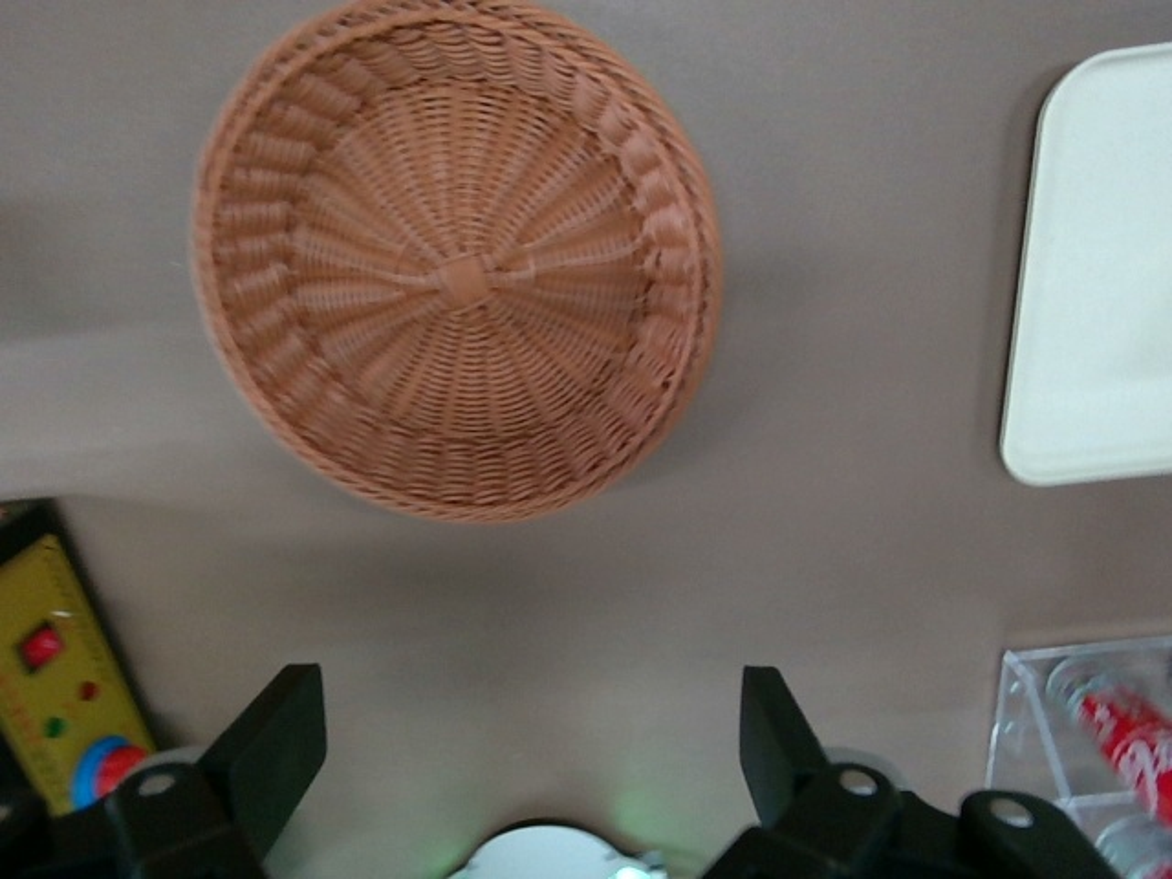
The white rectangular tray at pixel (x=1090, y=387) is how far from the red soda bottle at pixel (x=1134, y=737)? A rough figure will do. Around 24 centimeters
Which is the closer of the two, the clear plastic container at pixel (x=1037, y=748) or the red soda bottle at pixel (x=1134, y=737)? The red soda bottle
